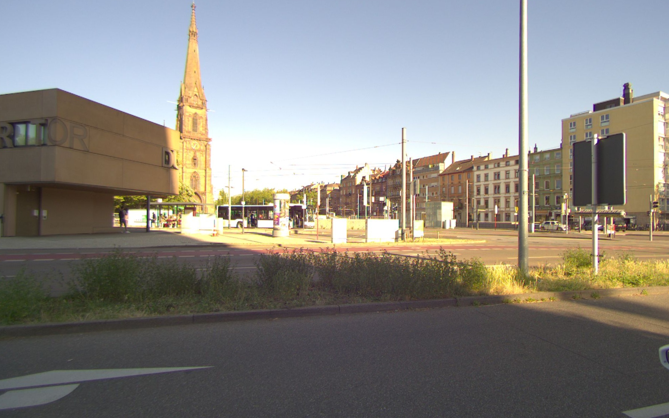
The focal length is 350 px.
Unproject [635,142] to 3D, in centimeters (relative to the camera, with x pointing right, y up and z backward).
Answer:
(5550, 1179, -6365)

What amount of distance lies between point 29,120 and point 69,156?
2577 millimetres

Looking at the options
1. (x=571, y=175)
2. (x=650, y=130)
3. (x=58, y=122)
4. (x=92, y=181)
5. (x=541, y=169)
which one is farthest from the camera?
(x=541, y=169)

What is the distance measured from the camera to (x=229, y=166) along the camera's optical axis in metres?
40.0

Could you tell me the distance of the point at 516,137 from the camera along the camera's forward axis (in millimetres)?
7695

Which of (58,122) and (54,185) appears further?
(54,185)

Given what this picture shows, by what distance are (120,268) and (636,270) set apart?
1066 cm

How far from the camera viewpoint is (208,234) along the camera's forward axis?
23206mm

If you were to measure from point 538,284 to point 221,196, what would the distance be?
77542mm

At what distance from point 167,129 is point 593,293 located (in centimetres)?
2685

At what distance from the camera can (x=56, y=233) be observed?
70.3 feet

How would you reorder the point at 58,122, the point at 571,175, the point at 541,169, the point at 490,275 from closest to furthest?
the point at 490,275 → the point at 571,175 → the point at 58,122 → the point at 541,169

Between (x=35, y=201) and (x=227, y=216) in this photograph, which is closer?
(x=35, y=201)

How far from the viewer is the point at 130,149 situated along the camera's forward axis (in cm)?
2269

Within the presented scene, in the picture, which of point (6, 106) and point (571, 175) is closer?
point (571, 175)

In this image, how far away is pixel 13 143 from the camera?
63.2ft

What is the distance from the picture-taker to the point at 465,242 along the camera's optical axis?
18684 millimetres

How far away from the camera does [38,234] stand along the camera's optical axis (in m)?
19.9

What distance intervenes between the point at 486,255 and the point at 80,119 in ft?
71.5

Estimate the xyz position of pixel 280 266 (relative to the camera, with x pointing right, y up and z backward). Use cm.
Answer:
(-108, -110, -695)

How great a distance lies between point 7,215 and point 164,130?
33.5 ft

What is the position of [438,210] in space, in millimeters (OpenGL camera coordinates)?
(16590, -224, -55474)

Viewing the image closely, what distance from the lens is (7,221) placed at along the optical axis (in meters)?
19.2
